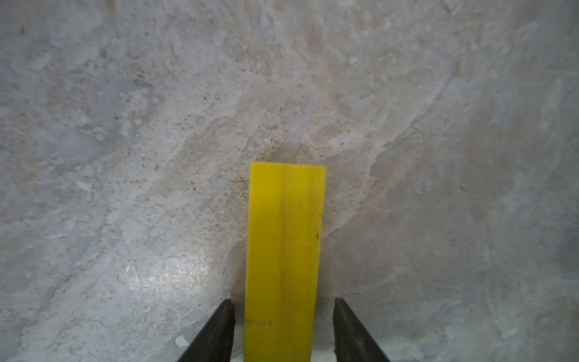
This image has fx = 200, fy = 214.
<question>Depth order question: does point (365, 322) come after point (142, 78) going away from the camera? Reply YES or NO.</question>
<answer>YES</answer>
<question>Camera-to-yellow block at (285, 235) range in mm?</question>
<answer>77 mm</answer>
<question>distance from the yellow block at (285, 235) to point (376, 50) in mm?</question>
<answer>87 mm</answer>
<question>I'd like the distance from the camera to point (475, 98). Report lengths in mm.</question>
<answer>97 mm</answer>
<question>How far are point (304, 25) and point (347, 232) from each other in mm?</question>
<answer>89 mm</answer>
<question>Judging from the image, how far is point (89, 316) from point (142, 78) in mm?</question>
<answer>105 mm</answer>
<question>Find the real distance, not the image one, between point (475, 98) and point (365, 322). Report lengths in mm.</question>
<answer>116 mm</answer>
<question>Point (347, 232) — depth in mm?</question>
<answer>99 mm</answer>
